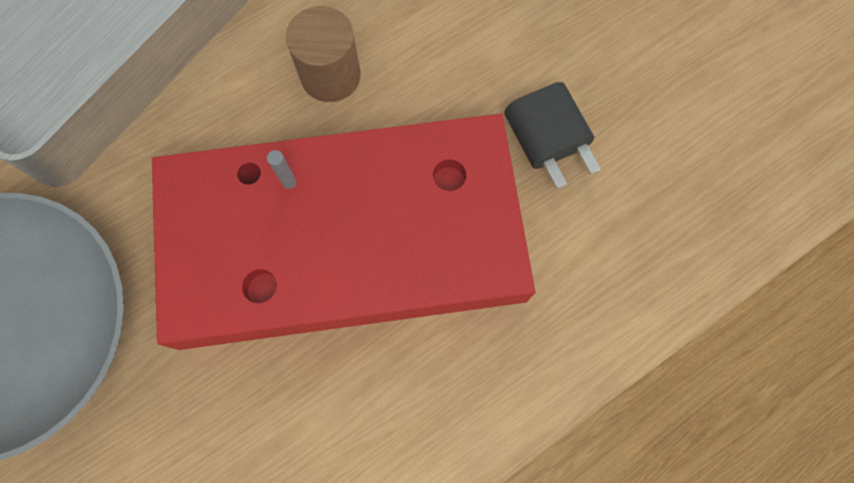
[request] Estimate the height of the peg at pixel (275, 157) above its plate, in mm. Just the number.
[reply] 35
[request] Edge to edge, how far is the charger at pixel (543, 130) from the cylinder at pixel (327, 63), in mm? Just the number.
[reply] 92
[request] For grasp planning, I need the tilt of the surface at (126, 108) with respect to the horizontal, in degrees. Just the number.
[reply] 90
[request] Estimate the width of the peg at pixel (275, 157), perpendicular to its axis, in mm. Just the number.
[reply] 8
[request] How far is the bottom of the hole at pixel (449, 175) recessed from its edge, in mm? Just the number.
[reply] 12
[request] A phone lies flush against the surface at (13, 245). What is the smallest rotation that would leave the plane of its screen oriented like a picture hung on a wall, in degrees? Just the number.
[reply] 58
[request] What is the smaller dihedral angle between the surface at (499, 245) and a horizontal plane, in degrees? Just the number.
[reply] 0
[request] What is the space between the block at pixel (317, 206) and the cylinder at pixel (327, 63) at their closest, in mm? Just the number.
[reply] 36
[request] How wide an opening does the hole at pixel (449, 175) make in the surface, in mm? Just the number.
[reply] 19
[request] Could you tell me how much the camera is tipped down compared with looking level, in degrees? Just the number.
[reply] 75
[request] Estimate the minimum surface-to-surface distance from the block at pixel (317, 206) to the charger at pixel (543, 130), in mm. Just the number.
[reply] 8
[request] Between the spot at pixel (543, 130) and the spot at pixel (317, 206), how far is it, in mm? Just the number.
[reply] 136
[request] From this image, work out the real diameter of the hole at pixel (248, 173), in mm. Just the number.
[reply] 13
